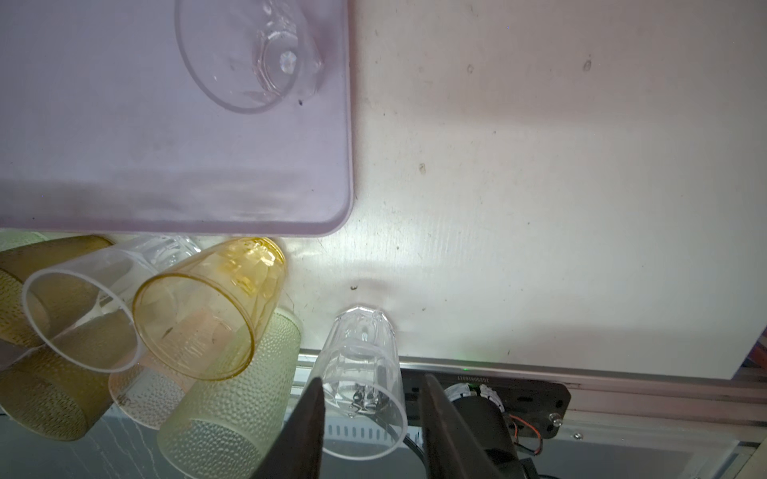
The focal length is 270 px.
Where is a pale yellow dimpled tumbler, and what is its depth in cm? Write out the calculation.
Position in the image: (225, 283)
Opposite edges: (192, 257), (246, 366)
Apparent span = √((246 − 192)² + (366 − 257)²) = 122 px
True span ≈ 8.0 cm
Distance = focal length × true span / apparent span = 270 × 8.0 / 122 = 17.7 cm
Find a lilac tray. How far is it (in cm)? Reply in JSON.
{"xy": [124, 153], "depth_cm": 22.9}
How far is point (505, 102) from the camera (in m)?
0.193
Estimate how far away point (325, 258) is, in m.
0.251
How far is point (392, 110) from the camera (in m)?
0.201
